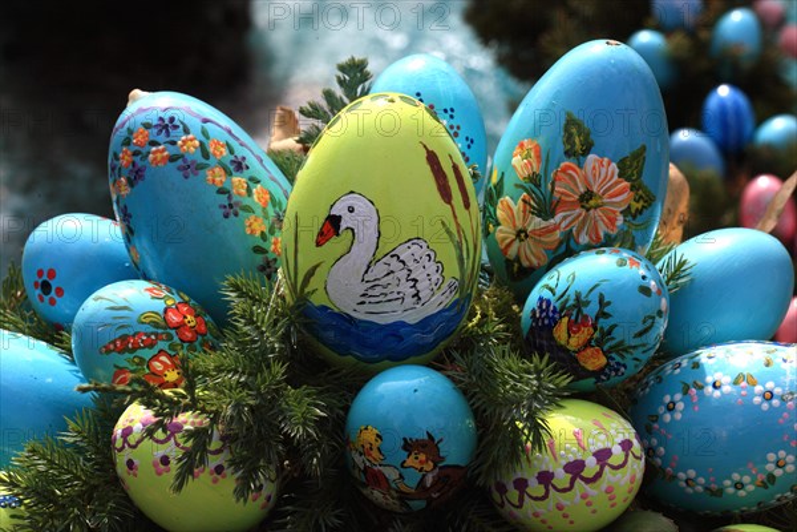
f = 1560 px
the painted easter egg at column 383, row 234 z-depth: 48.3 cm
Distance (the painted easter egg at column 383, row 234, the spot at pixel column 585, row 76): 10.0 cm
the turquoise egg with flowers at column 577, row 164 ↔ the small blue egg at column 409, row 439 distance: 11.8 cm
